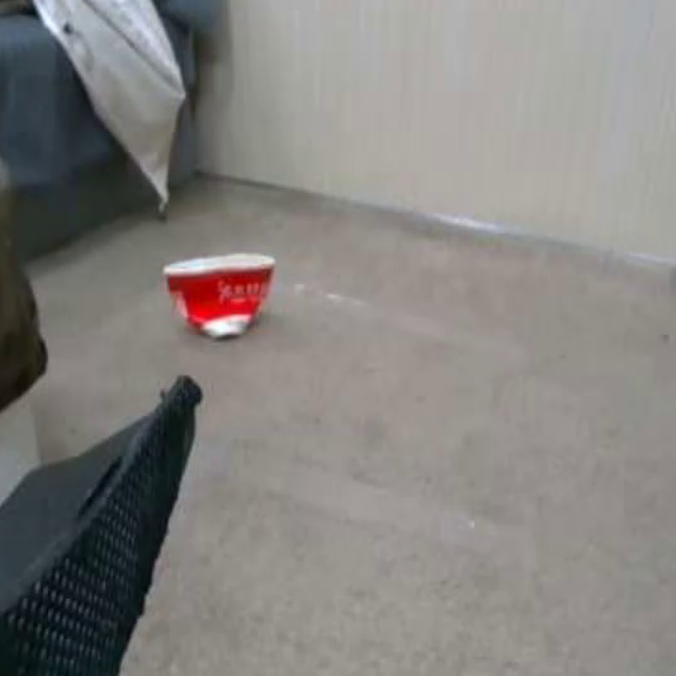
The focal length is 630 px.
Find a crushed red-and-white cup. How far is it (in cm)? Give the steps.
Pixel: (221, 291)
Endpoints: (173, 301), (268, 292)
Apparent span = √((268 - 173)² + (301 - 292)²) = 95 px
Physical span ≈ 13.6 cm
Depth = focal length · physical span / apparent span = 630 · 13.6 / 95 = 90.2 cm
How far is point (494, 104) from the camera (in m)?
1.298
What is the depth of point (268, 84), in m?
1.410
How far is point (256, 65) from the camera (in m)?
1.402
